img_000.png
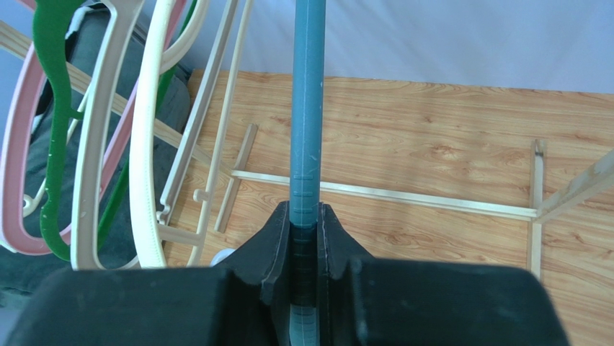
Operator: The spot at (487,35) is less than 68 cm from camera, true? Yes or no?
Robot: Yes.
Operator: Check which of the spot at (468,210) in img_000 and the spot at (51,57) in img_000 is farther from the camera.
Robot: The spot at (468,210) in img_000.
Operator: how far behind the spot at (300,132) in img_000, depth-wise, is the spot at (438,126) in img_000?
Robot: Approximately 50.6 cm.
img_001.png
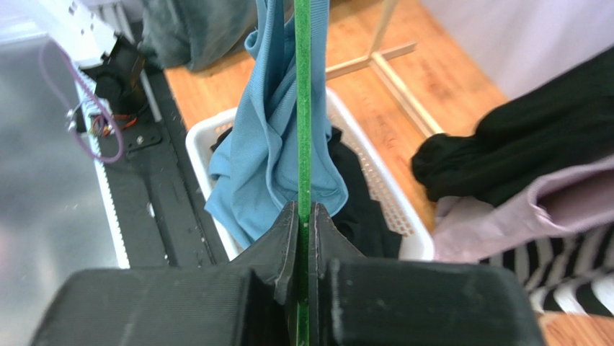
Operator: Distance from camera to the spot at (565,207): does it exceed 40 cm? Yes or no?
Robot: No.
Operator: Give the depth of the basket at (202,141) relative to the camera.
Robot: Approximately 49.0 cm.
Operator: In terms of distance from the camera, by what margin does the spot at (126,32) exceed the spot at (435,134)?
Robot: Approximately 10.1 cm.
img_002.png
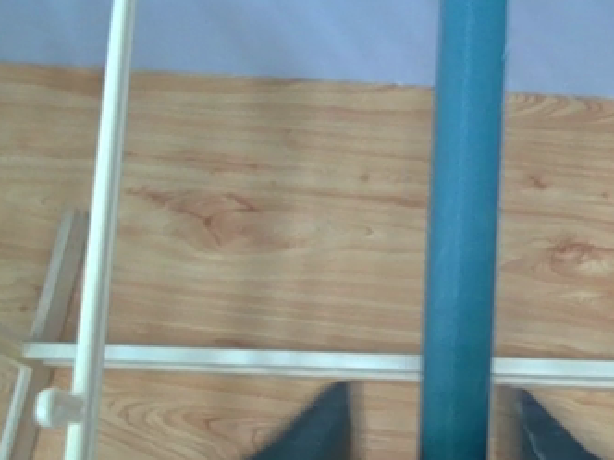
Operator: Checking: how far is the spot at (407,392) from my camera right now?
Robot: Approximately 60.9 cm.
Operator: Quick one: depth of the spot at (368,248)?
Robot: Approximately 67.4 cm.
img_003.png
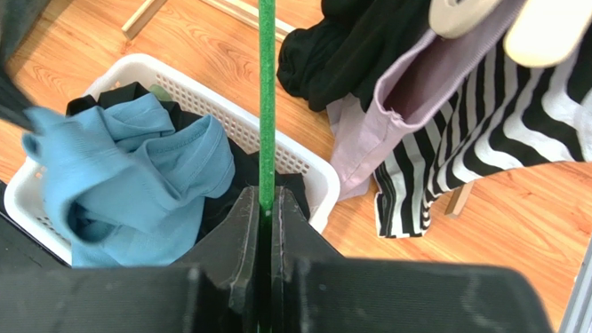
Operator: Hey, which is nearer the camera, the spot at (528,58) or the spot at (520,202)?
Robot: The spot at (528,58).
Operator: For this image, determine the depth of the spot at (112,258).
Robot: Approximately 41.1 cm.
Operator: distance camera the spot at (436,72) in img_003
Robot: Approximately 28.8 cm.
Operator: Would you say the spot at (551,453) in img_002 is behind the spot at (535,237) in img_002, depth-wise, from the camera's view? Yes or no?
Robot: No.
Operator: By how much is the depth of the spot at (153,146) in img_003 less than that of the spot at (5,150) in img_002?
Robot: 41.8 cm.
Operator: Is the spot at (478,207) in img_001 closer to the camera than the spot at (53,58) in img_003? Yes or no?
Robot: Yes.
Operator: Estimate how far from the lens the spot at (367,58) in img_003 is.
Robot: Approximately 35.8 cm.
